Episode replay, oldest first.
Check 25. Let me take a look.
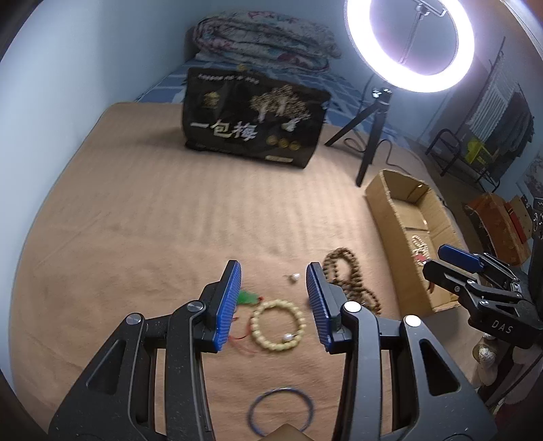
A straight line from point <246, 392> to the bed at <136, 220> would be 0.247 meters long.
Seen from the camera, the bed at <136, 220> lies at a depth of 0.237 meters.
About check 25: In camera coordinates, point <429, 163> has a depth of 1.491 meters.
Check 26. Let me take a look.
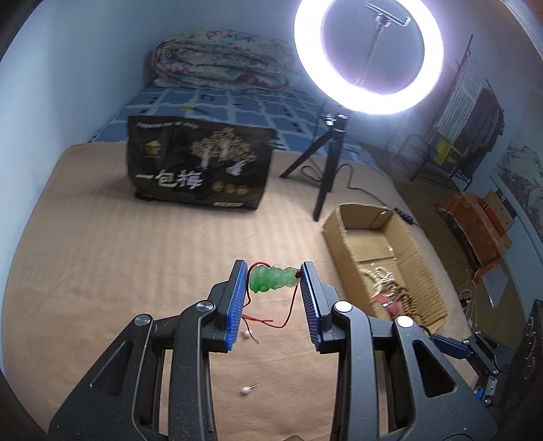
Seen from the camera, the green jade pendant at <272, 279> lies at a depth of 0.116 meters.
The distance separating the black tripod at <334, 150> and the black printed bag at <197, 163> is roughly 0.237 meters.
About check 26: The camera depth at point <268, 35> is 0.754 meters.
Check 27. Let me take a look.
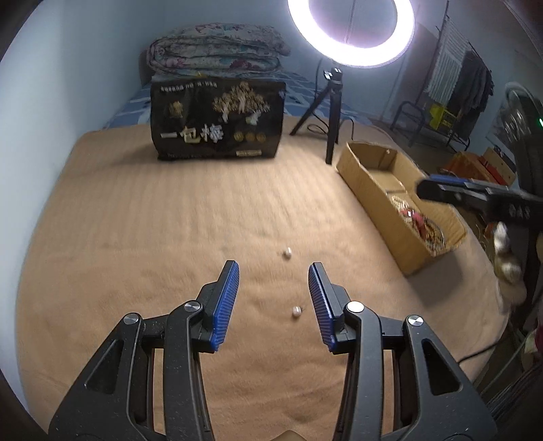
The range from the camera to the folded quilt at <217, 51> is 0.779 meters.
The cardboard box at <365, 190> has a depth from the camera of 0.320 meters.
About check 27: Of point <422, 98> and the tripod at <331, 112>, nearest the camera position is the tripod at <331, 112>.
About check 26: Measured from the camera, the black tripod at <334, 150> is 0.355 meters away.
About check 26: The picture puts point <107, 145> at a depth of 0.379 meters.
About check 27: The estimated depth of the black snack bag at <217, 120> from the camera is 0.326 meters.
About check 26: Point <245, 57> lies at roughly 0.782 meters from the camera.
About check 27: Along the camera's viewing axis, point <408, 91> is 1.657 meters out.
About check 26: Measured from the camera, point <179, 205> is 0.334 meters away.
